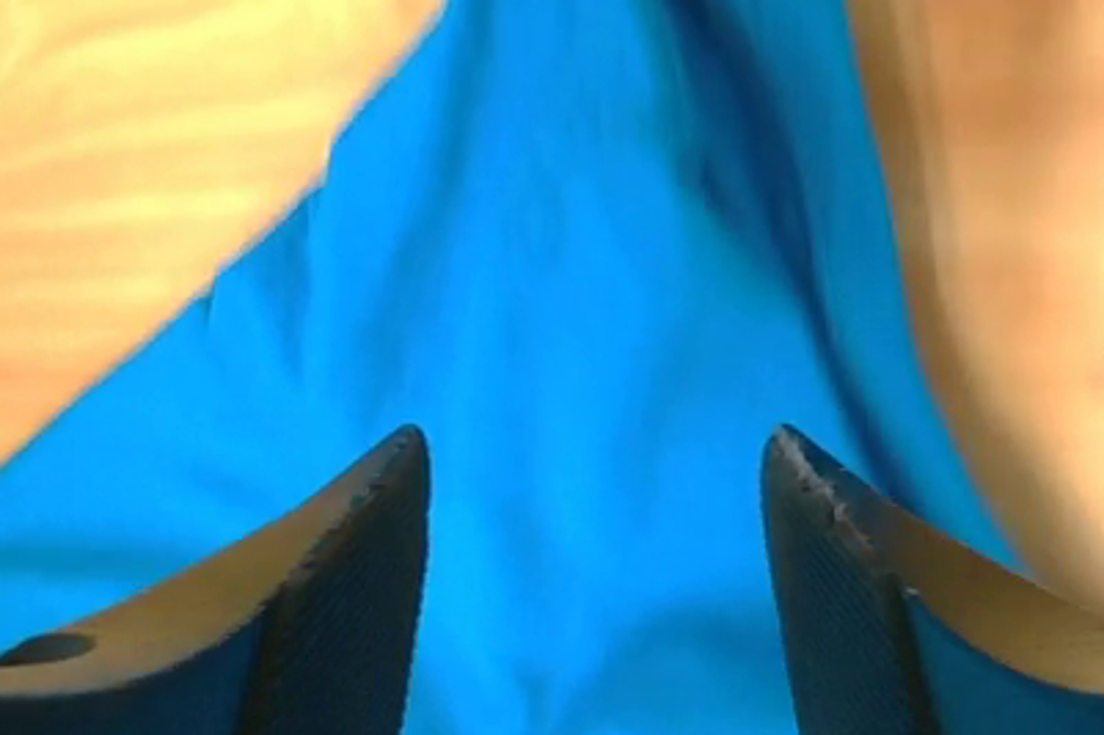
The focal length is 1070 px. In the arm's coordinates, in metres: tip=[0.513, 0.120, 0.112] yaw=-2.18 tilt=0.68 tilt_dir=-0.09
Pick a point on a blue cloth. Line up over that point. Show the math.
Blue cloth: pixel (590, 251)
Where the gripper would land: (742, 314)
Gap right in the picture ≈ -0.034 m
Gap up in the picture ≈ 0.009 m
Picture right, in the arm's axes = (cos(yaw), sin(yaw)) = (cos(-2.18), sin(-2.18)) = (-0.572, -0.820)
Picture up, in the arm's axes = (-sin(yaw), cos(yaw)) = (0.820, -0.572)
Move = gap right * picture right + gap up * picture up = -0.034 * (-0.572, -0.820) + 0.009 * (0.820, -0.572) = (0.027, 0.023) m
Goal = tip + move = (0.513, 0.120) + (0.027, 0.023) = (0.540, 0.143) m
Distance to move = sqrt(0.027^2 + 0.023^2) = 0.035 m
Lined up before the move (within 0.02 m)? 0.035 >= 0.02, so no
